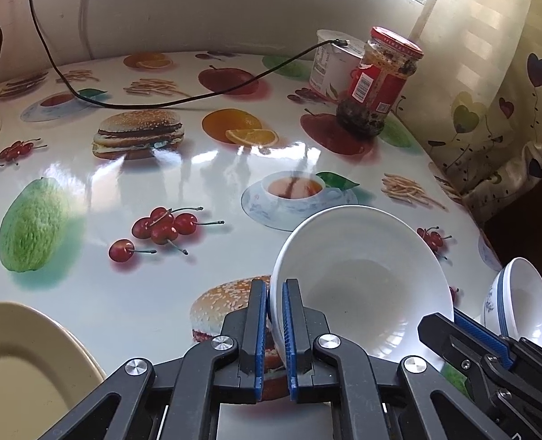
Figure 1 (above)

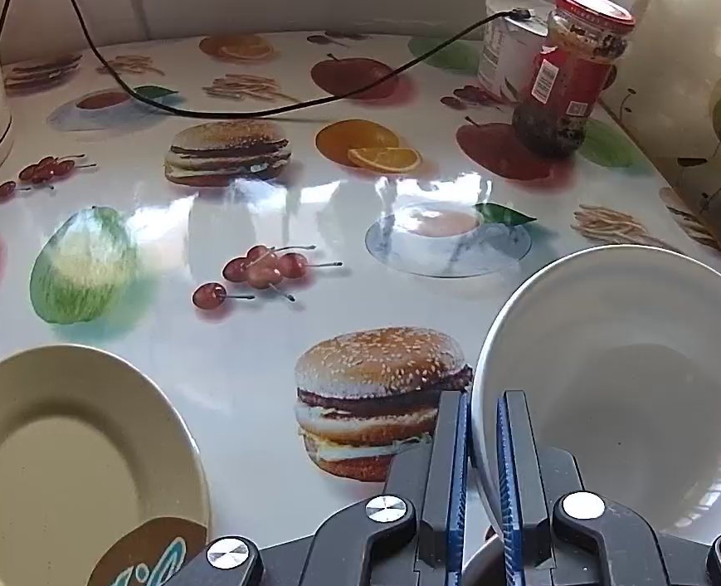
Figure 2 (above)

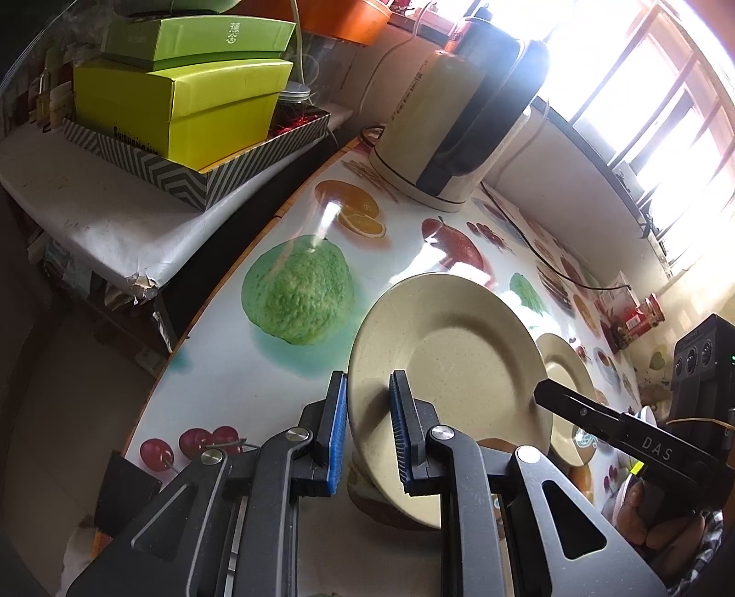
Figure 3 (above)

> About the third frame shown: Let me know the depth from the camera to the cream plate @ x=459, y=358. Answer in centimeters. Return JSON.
{"answer_cm": 16}
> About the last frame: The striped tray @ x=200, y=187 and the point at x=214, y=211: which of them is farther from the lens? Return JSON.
{"answer": "point at x=214, y=211"}
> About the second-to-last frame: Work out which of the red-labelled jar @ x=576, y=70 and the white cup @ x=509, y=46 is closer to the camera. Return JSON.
{"answer": "red-labelled jar"}
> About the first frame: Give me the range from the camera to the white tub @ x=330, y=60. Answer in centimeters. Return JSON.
{"answer_cm": 32}
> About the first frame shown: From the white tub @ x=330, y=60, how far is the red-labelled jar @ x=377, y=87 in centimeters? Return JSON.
{"answer_cm": 9}
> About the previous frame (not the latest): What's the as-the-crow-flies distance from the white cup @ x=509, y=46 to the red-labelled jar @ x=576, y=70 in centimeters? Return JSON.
{"answer_cm": 9}
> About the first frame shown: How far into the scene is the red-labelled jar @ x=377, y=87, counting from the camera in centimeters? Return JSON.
{"answer_cm": 27}
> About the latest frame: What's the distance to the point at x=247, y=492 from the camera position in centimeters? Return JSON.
{"answer_cm": 6}
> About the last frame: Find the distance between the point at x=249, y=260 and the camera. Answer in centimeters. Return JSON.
{"answer_cm": 18}
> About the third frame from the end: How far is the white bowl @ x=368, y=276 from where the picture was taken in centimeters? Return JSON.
{"answer_cm": 16}
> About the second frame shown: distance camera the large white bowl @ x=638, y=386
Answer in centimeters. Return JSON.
{"answer_cm": 14}
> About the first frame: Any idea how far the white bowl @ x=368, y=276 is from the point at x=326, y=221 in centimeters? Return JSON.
{"answer_cm": 5}
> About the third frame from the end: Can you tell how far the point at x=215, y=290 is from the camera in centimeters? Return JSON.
{"answer_cm": 18}
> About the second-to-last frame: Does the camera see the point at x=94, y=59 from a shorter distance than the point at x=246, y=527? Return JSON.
{"answer": false}
